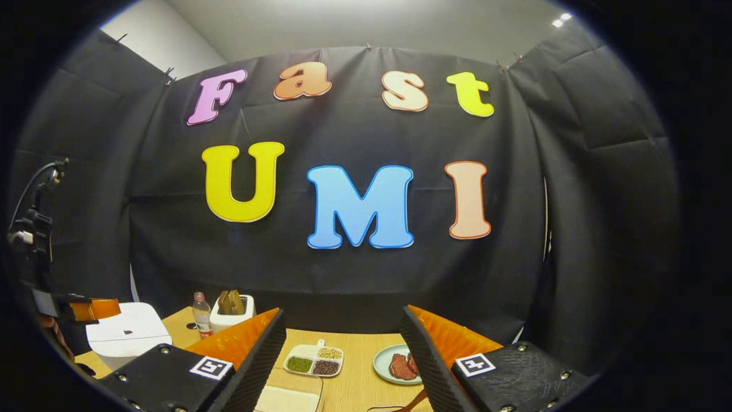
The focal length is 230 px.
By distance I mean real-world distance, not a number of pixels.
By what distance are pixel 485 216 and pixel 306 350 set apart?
2.578 ft

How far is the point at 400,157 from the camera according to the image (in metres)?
0.748

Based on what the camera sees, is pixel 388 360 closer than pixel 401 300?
Yes

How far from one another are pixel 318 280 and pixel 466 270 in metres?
0.519

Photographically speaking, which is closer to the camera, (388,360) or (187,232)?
(388,360)

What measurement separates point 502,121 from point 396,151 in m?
0.530

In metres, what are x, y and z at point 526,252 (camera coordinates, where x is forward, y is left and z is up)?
(0.725, -0.656, -0.201)

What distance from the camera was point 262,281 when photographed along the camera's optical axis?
0.683 meters

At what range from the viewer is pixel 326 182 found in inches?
28.57

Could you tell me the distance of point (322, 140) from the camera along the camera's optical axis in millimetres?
737

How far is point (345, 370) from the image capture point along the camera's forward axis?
0.459m

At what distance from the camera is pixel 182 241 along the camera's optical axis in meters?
0.656

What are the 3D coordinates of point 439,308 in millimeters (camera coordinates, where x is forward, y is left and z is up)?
(706, -276, -412)

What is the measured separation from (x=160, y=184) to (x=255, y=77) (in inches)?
25.38

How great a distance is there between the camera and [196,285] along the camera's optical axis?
2.145 ft

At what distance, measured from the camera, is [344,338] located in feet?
2.078

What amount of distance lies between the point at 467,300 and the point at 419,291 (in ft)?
0.677

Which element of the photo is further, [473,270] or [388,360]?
[473,270]

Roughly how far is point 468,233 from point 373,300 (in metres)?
0.419

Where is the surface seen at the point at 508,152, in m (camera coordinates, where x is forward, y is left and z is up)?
(0.765, -0.585, 0.252)

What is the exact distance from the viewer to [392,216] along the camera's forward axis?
72.9 centimetres

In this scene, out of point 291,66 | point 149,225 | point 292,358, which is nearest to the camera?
point 292,358

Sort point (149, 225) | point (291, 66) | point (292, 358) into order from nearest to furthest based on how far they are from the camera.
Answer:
point (292, 358), point (149, 225), point (291, 66)
